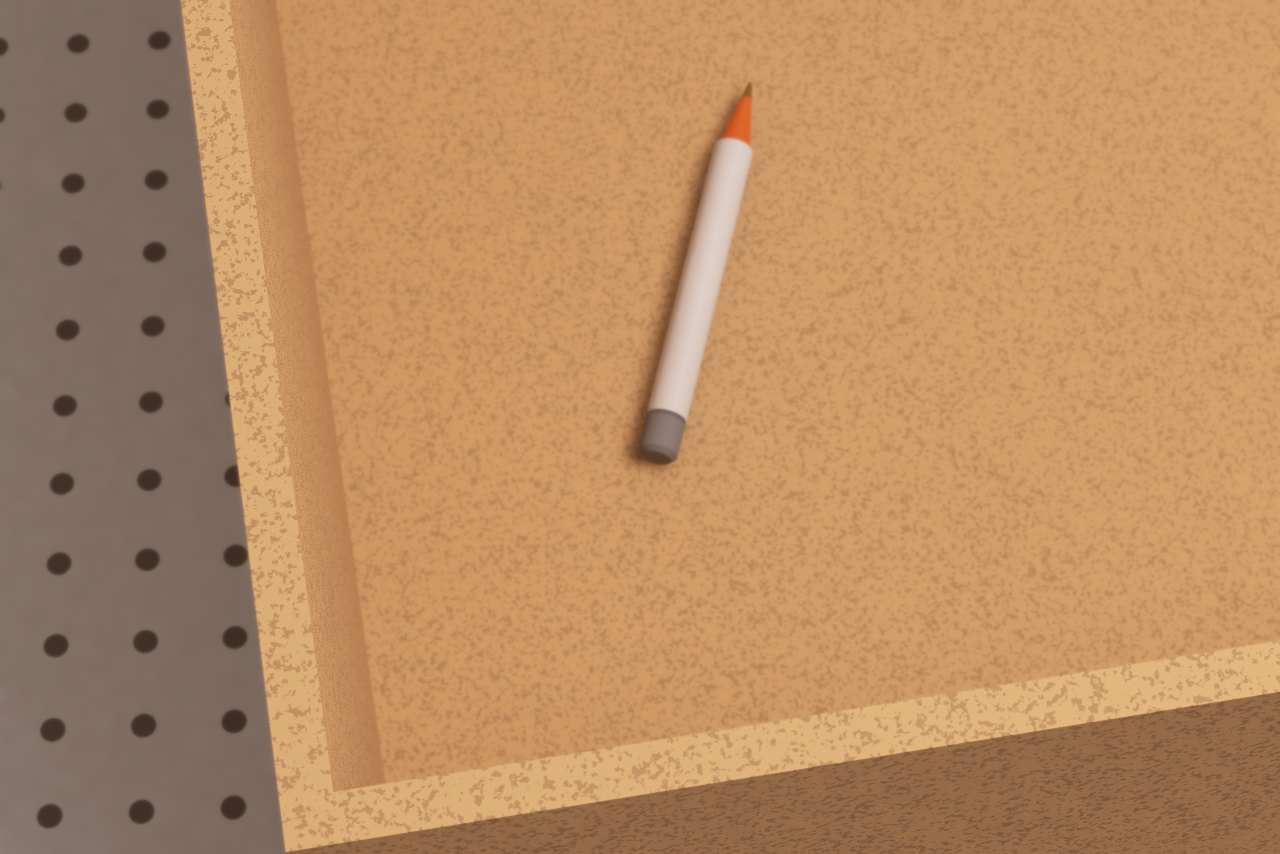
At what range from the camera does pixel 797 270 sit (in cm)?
61.7

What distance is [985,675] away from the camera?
578mm

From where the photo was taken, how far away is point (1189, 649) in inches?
22.87

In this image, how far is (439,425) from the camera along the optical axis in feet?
1.97

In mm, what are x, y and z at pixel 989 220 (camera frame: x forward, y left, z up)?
(623, -72, 43)

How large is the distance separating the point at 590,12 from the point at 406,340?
0.287ft

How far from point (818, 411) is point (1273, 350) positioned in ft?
0.31

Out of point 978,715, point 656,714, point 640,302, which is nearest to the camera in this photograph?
point 978,715

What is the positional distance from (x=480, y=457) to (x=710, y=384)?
0.160 ft

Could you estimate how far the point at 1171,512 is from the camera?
0.59m

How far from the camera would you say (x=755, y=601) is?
0.58 metres

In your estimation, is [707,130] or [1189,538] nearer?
[1189,538]

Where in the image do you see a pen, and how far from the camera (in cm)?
(698,289), 60.6 cm

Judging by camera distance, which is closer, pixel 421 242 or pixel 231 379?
pixel 231 379

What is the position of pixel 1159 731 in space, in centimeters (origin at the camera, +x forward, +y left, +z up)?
(35.1, -6.1, -3.6)

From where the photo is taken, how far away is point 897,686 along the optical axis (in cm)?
57.7

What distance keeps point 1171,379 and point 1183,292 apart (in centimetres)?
2.0

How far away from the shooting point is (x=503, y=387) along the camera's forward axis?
0.60 metres
